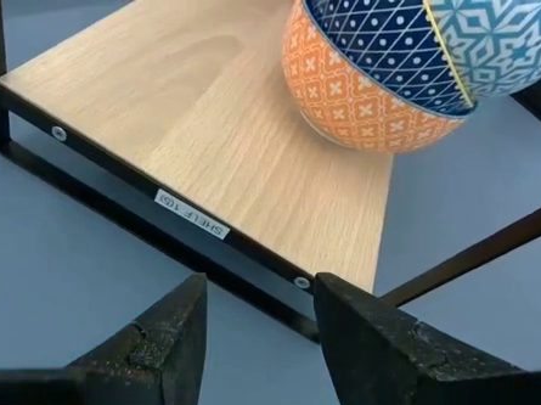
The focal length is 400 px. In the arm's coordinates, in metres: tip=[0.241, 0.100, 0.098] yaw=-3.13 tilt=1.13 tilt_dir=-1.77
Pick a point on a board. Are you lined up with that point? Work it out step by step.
Board: pixel (199, 135)
Going straight down, the gripper lands at: (164, 393)
Gap right in the image ≈ -0.012 m (measured parallel to the ground, though from here the point appears right of the landing spot)
Gap up in the image ≈ 0.109 m
Image right, in the arm's axes = (cos(yaw), sin(yaw)) = (cos(-3.13), sin(-3.13)) = (-1.000, -0.012)
Image up, in the arm's axes = (-sin(yaw), cos(yaw)) = (0.012, -1.000)
Move = gap right × image right + gap up × image up = -0.012 × (-1.000, -0.012) + 0.109 × (0.012, -1.000) = (0.013, -0.109) m
Goal = tip + move = (0.241, 0.100) + (0.013, -0.109) = (0.254, -0.009) m
Length of the move = √(0.013² + (-0.109)²) = 0.110 m
Lined up (within 0.02 m)? 0.110 ≥ 0.02, so no
